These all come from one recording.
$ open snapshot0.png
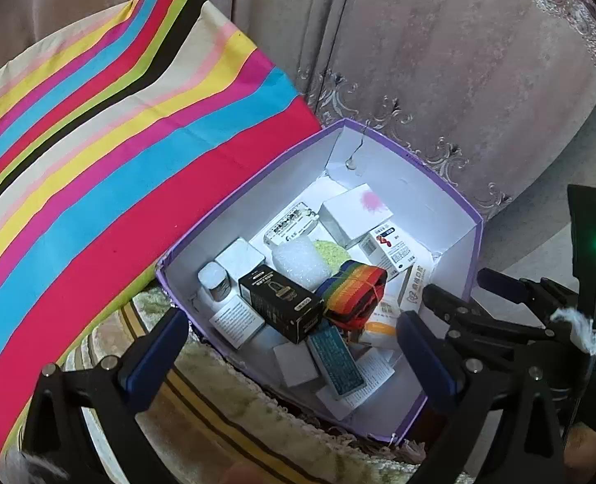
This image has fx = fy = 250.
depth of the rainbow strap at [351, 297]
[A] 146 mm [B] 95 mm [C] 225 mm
C
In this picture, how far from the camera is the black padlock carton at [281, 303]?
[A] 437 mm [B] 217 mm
B
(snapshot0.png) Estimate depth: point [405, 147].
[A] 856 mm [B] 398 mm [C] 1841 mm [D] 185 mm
A
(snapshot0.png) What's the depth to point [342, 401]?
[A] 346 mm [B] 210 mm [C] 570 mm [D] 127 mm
B
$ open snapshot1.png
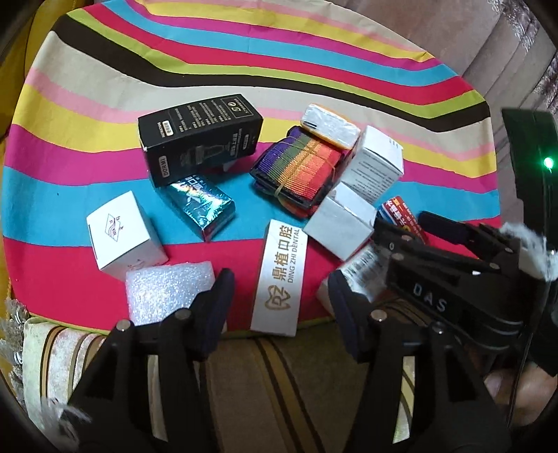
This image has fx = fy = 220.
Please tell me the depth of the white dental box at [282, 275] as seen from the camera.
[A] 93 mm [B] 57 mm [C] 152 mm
C
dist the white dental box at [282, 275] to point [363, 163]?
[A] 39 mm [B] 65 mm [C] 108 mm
C
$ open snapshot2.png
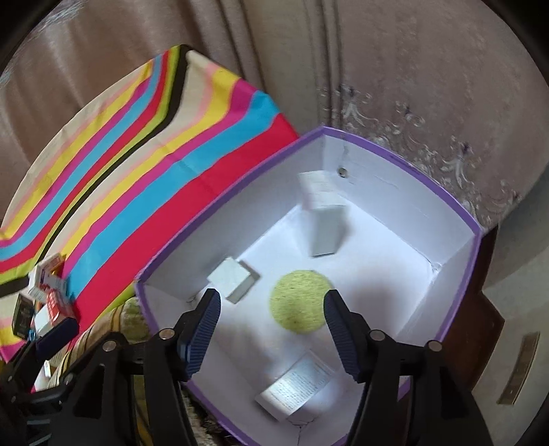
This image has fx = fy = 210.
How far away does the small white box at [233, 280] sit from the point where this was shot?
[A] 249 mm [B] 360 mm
A
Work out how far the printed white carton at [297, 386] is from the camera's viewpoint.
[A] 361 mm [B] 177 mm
B
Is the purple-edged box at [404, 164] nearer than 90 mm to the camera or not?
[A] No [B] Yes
A
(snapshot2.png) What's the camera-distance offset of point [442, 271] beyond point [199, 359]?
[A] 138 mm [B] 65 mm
A
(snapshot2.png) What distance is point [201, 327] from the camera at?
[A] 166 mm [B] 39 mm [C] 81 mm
C
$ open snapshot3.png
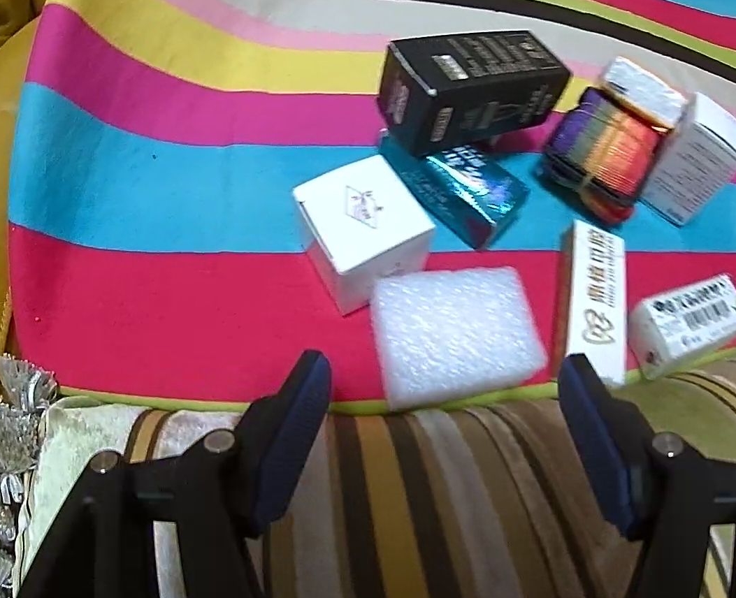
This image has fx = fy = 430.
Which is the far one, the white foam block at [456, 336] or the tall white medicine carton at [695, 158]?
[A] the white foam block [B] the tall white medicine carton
B
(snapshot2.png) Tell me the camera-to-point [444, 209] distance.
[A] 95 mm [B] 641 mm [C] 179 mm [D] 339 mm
C
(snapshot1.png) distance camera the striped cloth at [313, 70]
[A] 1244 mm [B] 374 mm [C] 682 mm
B
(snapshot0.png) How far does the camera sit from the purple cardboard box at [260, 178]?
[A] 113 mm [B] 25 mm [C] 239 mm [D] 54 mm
C
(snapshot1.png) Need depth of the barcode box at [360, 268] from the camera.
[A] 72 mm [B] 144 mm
B
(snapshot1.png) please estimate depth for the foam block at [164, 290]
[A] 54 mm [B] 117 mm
B
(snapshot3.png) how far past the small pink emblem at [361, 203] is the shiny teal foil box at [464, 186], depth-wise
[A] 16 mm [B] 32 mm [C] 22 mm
B
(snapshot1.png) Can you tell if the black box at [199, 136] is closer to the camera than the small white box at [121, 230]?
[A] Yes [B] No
B
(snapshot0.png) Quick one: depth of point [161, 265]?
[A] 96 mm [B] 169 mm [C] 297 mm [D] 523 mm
B
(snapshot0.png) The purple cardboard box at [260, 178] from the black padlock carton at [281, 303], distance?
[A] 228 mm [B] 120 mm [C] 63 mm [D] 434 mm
B
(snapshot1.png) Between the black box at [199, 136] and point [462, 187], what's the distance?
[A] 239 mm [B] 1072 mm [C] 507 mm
C
